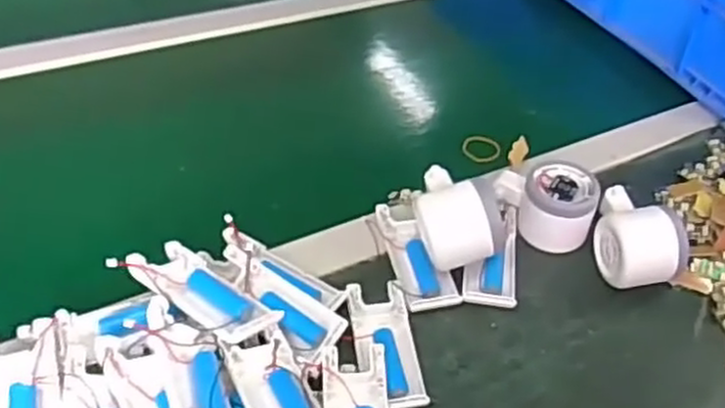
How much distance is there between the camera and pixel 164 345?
46.9 centimetres

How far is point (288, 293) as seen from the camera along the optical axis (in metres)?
0.523

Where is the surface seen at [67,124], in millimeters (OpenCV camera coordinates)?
(-318, -86, 903)

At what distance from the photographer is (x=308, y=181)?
107.1 centimetres

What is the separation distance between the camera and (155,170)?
0.956m

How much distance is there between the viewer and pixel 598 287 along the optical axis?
1.838 ft

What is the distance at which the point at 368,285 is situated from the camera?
1.803 feet

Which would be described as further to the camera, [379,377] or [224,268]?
[224,268]

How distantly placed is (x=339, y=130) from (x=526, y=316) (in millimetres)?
575

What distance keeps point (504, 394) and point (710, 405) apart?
14.5cm

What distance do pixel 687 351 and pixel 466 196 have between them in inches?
7.81

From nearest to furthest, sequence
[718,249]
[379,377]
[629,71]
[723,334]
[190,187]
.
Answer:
[379,377] < [723,334] < [718,249] < [629,71] < [190,187]

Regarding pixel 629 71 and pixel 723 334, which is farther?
pixel 629 71

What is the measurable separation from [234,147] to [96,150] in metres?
0.160

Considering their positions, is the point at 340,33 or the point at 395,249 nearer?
the point at 395,249

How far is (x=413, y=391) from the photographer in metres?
0.480

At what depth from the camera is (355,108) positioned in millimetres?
1053

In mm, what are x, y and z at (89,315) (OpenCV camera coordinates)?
(-171, 72, 517)

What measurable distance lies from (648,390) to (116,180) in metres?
0.664

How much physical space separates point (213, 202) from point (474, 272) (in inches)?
20.62

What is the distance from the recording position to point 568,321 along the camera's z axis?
53.5 cm

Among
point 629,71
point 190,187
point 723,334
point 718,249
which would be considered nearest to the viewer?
point 723,334

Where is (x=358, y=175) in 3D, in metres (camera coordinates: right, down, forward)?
(-0.002, -0.040, 1.084)
